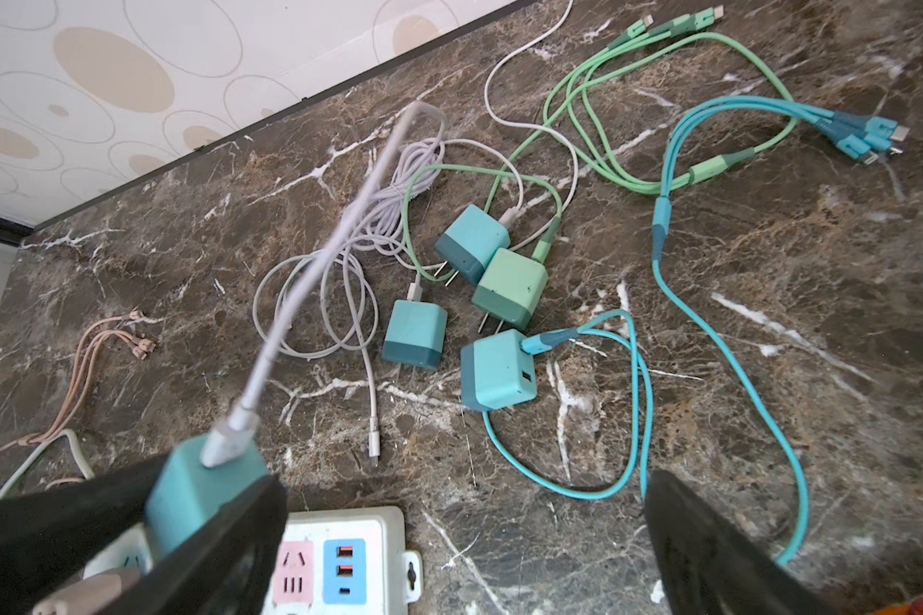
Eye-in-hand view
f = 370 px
Operator: If the camera were rotated 180 degrees about its viewing axis, would the long white power strip appear to the right of the gripper?
[A] yes
[B] no
Robot: [A]
Operator: Measuring in pixels up from the bottom edge of the photo, is the teal plug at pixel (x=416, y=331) at a lesser height than the long white power strip?
[A] no
[B] yes
Robot: [A]
